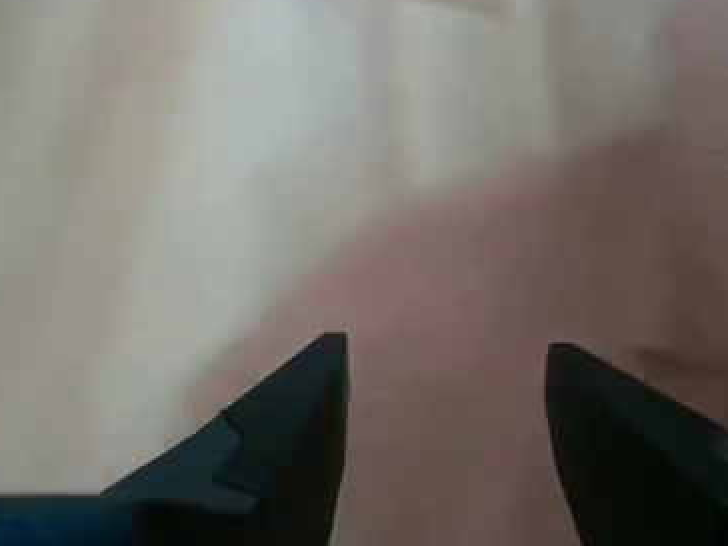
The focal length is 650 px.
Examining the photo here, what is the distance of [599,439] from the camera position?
8.4 centimetres

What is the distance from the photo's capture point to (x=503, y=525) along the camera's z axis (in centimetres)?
15.1

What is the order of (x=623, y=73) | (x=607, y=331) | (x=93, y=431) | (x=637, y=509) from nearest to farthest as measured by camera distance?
(x=637, y=509)
(x=93, y=431)
(x=607, y=331)
(x=623, y=73)

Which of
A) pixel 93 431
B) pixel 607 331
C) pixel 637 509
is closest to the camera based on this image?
pixel 637 509

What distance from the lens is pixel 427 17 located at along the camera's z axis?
0.694 ft

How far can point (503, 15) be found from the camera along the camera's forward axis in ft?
0.727

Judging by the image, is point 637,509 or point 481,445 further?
point 481,445

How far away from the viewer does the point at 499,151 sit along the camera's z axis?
0.196m

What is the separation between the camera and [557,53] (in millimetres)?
221

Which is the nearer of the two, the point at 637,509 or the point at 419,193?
the point at 637,509

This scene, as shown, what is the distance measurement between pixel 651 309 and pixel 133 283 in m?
0.135

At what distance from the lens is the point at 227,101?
0.178m

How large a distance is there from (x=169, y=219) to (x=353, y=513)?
0.082 metres

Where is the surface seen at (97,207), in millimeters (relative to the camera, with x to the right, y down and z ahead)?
(-64, -16, 157)

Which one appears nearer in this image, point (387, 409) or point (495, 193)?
point (387, 409)

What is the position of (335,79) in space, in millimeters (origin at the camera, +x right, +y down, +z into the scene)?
(-8, -58, 191)

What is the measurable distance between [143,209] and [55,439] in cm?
5.6

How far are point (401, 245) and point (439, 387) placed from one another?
0.039 m

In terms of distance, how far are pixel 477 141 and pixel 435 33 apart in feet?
0.139

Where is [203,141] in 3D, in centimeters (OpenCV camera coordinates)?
(-4.2, -3.5, 17.1)

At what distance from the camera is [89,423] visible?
0.138 meters

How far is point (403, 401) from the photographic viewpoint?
0.516 ft

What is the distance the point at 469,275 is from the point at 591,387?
0.300 feet
